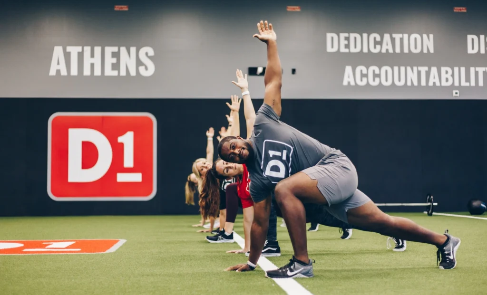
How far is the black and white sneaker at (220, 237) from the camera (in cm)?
605.9
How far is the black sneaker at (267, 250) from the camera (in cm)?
475.8
